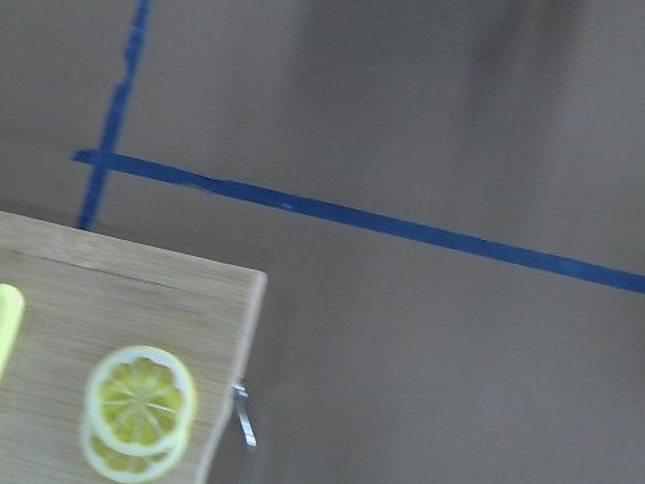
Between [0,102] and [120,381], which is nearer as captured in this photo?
[120,381]

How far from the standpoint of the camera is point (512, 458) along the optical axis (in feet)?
1.145

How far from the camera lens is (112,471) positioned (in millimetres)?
337

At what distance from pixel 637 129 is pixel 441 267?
13.7cm

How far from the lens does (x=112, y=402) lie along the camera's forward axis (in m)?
0.334

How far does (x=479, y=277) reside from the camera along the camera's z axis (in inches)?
13.76

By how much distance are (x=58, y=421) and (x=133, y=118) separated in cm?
17.7

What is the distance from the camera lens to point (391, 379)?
353 mm

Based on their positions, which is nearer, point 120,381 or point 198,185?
point 120,381

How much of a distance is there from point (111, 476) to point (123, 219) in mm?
142

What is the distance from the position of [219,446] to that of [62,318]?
11.4 centimetres

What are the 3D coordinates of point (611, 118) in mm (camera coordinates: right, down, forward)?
(166, -71, 345)

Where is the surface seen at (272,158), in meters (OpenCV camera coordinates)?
(-0.029, -0.049, 0.355)

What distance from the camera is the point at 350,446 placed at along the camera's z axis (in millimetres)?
354

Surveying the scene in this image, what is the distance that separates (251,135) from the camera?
0.356 metres

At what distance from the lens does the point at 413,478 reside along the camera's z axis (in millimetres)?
352

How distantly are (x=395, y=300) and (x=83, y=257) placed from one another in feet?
0.582

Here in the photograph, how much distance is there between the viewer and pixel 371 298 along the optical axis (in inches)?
13.89

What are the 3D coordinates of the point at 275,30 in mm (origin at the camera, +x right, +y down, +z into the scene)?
(-28, -125, 355)

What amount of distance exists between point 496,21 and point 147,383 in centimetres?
28.3
